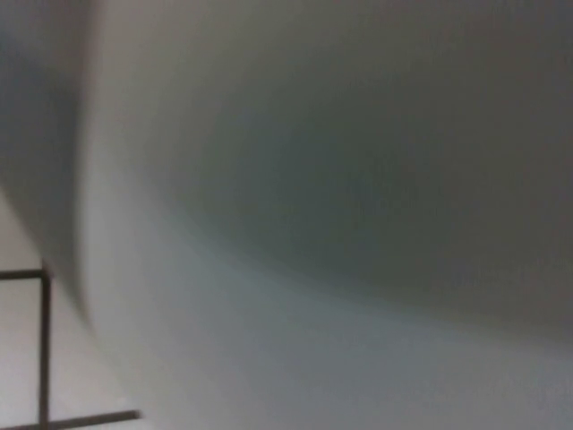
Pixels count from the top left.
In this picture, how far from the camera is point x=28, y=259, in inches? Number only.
6.8
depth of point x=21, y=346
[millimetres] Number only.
166
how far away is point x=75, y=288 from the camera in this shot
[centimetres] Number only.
17.5
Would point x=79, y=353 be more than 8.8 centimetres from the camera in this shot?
yep
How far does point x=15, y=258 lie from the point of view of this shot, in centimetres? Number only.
17.2
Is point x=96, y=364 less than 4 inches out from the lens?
nope
